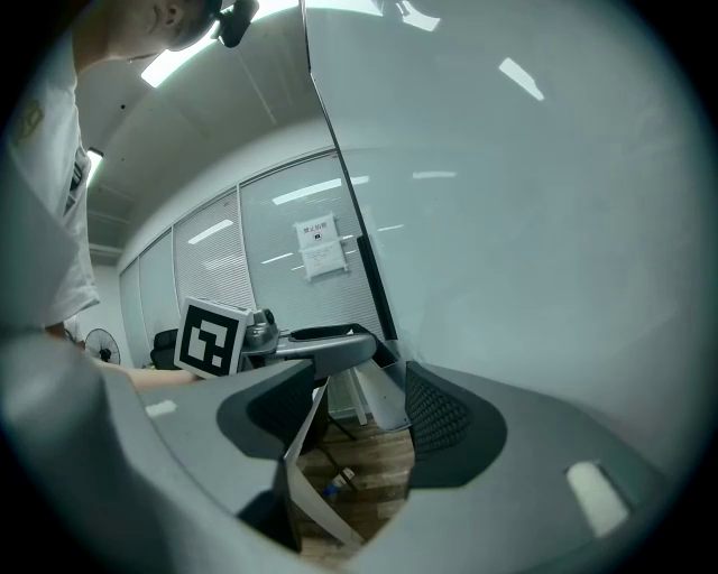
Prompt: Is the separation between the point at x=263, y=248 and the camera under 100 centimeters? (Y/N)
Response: N

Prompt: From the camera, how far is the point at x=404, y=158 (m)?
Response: 0.091 meters

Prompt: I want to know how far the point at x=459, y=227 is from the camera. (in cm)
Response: 7.0 centimeters

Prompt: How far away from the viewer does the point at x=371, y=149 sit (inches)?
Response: 5.2 inches

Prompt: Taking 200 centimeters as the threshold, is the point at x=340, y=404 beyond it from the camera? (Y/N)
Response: N

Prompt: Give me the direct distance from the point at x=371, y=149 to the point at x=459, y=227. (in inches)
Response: 4.8 inches

